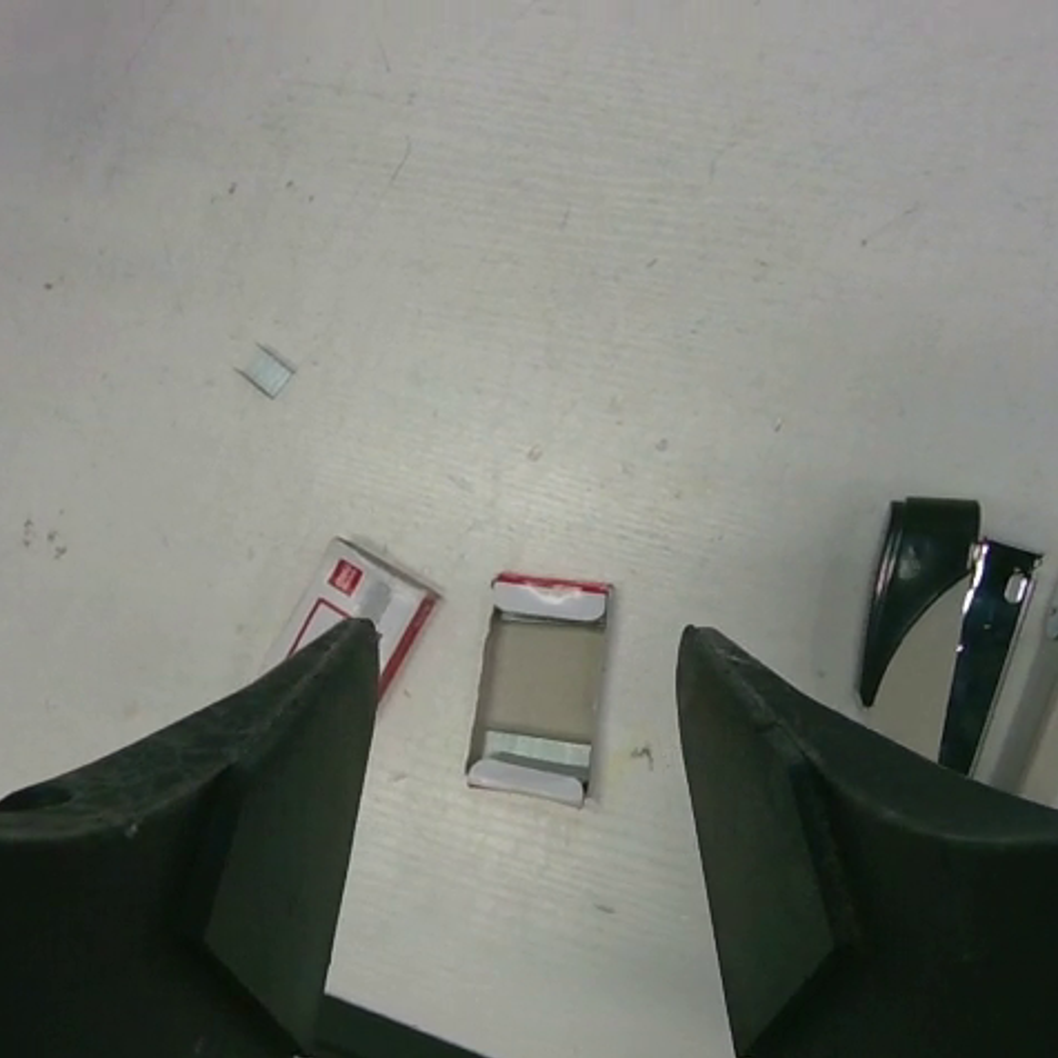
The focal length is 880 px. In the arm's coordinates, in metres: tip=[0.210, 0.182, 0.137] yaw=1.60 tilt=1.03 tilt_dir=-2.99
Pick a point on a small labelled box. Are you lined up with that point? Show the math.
Small labelled box: pixel (543, 656)
Where the gripper would land if it went straight down: (618, 650)
Error right in the picture ~ -0.024 m
Error up in the picture ~ -0.002 m
Picture right, in the arm's axes = (cos(yaw), sin(yaw)) = (cos(1.60), sin(1.60)) = (-0.029, 1.000)
Picture up, in the arm's axes = (-sin(yaw), cos(yaw)) = (-1.000, -0.029)
Move = error right * picture right + error up * picture up = -0.024 * (-0.029, 1.000) + (-0.002) * (-1.000, -0.029) = (0.003, -0.024) m
New position = tip + move = (0.210, 0.182) + (0.003, -0.024) = (0.213, 0.158) m
Length of the move = sqrt(0.003**2 + (-0.024)**2) = 0.024 m
Lined up (within 0.02 m)? 0.024 >= 0.02, so no
